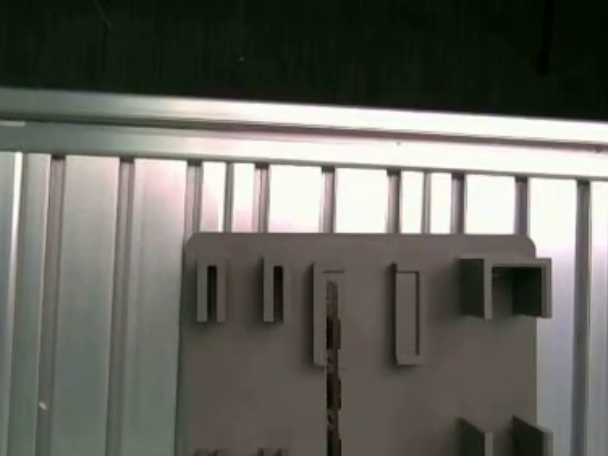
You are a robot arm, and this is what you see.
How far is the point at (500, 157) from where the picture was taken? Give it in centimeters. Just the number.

39.2

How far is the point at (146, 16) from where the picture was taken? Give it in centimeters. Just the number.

116.0

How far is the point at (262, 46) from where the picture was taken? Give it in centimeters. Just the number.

117.5

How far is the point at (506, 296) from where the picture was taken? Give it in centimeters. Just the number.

38.2

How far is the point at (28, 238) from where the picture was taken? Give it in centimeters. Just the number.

36.5

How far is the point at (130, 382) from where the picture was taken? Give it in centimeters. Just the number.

36.6

